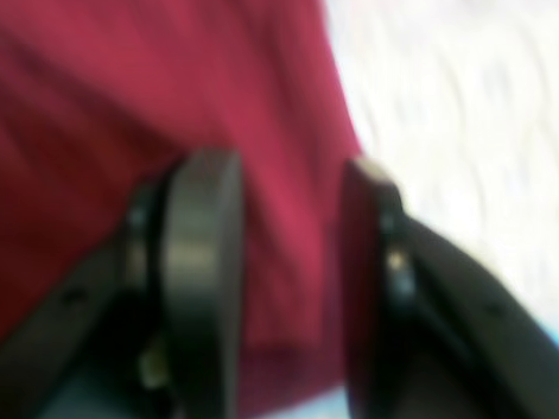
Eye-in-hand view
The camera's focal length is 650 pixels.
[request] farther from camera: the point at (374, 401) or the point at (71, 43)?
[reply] The point at (71, 43).
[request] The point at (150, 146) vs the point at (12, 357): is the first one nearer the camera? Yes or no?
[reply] No.
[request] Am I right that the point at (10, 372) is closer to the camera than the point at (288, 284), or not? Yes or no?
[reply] Yes.
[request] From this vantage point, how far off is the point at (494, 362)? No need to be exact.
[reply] Around 0.07 m.
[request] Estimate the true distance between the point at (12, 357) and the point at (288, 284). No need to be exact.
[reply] Around 0.09 m.
